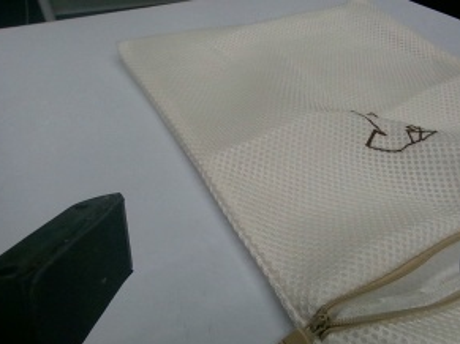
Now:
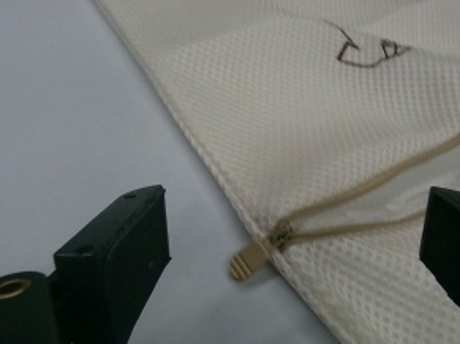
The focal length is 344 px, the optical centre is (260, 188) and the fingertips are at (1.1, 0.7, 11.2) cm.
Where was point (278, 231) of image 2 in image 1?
[317, 320]
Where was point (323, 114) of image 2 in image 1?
[355, 200]
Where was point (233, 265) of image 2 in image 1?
out of view
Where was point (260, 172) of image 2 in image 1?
[299, 262]
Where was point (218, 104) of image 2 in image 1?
[261, 198]
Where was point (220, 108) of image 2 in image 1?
[263, 201]
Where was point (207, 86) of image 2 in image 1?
[252, 181]
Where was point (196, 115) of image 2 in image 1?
[242, 209]
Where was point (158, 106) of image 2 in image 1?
[210, 202]
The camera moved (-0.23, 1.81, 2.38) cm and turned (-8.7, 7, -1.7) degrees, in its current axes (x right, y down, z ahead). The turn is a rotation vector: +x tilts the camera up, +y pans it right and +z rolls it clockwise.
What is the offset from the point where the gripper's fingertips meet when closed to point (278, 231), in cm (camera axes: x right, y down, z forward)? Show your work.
Same point in image 1: (317, 320)
Lens distortion: small
With the camera's turn undone = (317, 320) rotated by (8.7, -7, 1.7) degrees = (270, 263)
Parallax in y = 263 - 231 = 32 px
Pixels from centre = 263 - 188 = 75 px
Depth = (focal length * move down - pixels from centre * move ahead) / parallax = (344 * 1.81 - 75 * 2.38) / 32 = (622.64 - 178.5) / 32 = 444.14 / 32 = 13.9 cm
Right of the camera = (x - centre x) * depth / focal length = (278 - 260) * 13.9 / 344 = 0.7 cm
Down from the camera = (y - centre y) * depth / focal length = (231 - 188) * 13.9 / 344 = 1.7 cm
Offset = (right, down, depth) - fingertips = (0.7, 1.7, 13.9) - (1.1, 0.7, 11.2) = (-0.4, 1.0, 2.7) cm
Between the fingers? no
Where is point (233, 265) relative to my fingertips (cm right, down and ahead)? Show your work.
Same point in image 1: out of view, so can't triangulate
Estimated depth ≈ 13.5 cm
Right of the camera = (x - centre x) * depth / focal length = (233 - 260) * 13.5 / 344 = -1.1 cm
Down from the camera = (y - centre y) * depth / focal length = (265 - 188) * 13.5 / 344 = 3.0 cm
Offset = (right, down, depth) - fingertips = (-1.1, 3.0, 13.5) - (1.1, 0.7, 11.2) = (-2.2, 2.3, 2.3) cm
Between the fingers? no
